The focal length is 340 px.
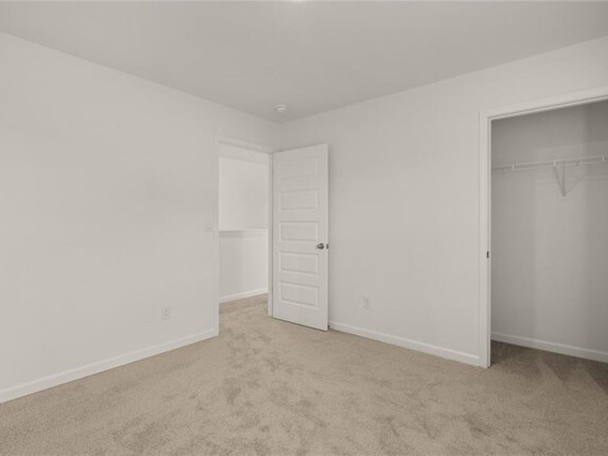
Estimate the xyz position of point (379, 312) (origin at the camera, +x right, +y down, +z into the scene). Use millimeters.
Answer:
(771, 855, 3447)

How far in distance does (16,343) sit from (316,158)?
2983 millimetres

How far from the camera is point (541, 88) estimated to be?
2.55 meters

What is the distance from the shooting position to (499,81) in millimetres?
2727

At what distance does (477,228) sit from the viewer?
2825 millimetres

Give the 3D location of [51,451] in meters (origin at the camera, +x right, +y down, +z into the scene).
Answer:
(-1.32, 1.17, 1.83)

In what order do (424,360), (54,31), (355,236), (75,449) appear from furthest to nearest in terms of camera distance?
(355,236) → (424,360) → (54,31) → (75,449)

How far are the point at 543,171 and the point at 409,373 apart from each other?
2269 millimetres

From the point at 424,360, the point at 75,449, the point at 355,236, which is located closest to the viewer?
the point at 75,449

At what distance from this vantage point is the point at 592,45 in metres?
2.34

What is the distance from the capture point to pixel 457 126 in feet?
9.63

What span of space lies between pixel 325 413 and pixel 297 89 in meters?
2.73

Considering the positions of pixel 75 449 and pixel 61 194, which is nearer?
pixel 75 449

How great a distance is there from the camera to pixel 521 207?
10.8 ft

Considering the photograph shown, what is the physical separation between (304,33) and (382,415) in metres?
2.52

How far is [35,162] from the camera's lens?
2.48m

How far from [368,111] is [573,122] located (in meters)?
1.85

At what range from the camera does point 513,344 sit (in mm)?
3330

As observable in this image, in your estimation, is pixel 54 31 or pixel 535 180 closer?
pixel 54 31

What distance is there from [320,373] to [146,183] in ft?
7.24

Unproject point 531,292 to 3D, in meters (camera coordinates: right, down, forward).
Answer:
(2.22, 0.63, 3.26)

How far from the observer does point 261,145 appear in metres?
4.12

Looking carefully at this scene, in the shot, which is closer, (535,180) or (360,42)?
(360,42)
